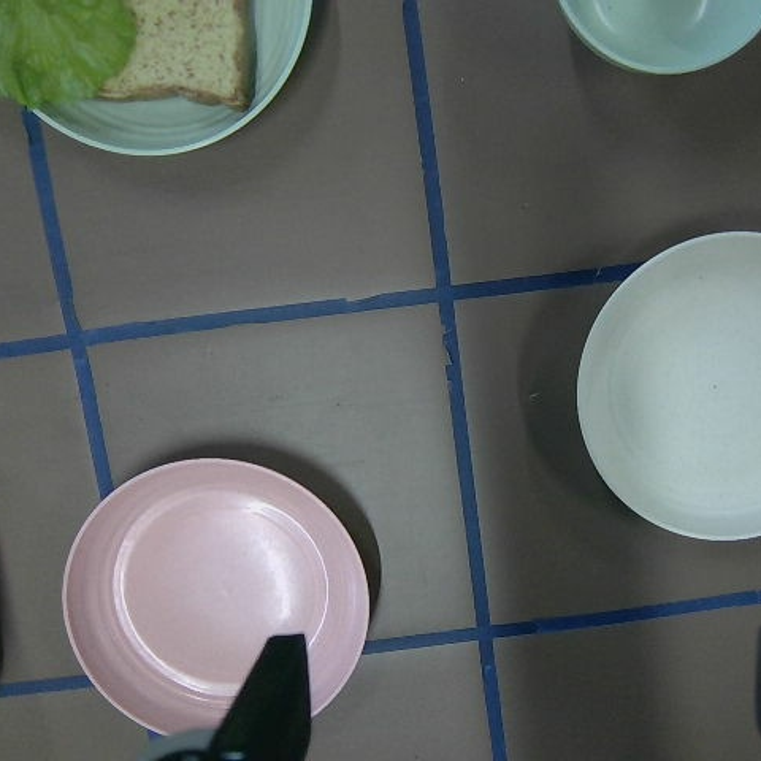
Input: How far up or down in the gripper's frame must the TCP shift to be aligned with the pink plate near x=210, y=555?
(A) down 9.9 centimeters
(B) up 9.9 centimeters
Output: (A) down 9.9 centimeters
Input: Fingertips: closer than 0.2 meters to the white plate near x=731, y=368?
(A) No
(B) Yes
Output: (A) No
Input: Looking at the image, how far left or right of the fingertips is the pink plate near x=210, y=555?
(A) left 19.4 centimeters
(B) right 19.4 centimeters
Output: (A) left 19.4 centimeters
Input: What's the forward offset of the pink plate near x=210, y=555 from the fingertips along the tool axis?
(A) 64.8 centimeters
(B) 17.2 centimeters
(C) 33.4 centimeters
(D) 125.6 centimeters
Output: (C) 33.4 centimeters
